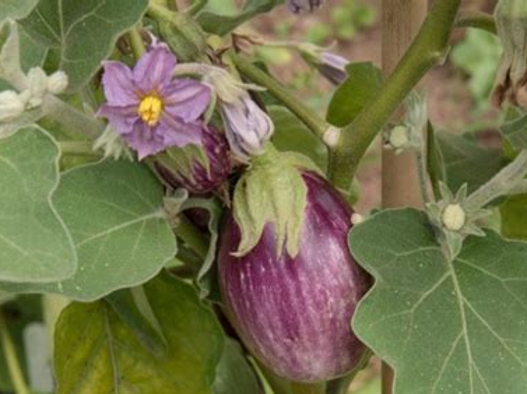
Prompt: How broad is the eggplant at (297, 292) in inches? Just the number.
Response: 2.7

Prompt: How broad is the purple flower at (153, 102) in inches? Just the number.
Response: 2.1

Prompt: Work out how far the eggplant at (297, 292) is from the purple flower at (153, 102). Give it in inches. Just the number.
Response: 4.6

